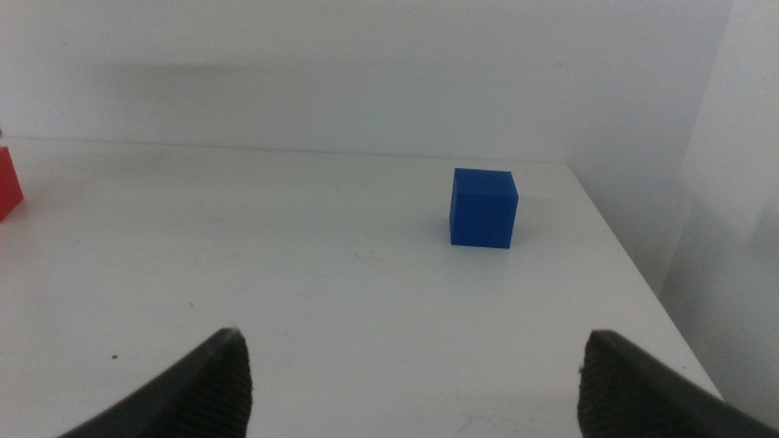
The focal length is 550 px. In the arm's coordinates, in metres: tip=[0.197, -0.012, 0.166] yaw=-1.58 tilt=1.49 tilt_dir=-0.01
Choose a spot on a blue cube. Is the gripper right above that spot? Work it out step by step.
Blue cube: at (483, 208)
Going straight down, the gripper lands: below the picture
Gap right in the picture ≈ 0.073 m
Gap up in the picture ≈ 0.321 m
Picture right, in the arm's axes = (cos(yaw), sin(yaw)) = (cos(-1.58), sin(-1.58)) = (-0.009, -1.000)
Picture up, in the arm's axes = (-sin(yaw), cos(yaw)) = (1.000, -0.009)
Move = gap right * picture right + gap up * picture up = 0.073 * (-0.009, -1.000) + 0.321 * (1.000, -0.009) = (0.320, -0.076) m
Goal = tip + move = (0.197, -0.012) + (0.320, -0.076) = (0.517, -0.088) m
Distance to move = sqrt(0.320^2 + (-0.076)^2) = 0.329 m
Lined up (within 0.02 m)? 0.329 >= 0.02, so no
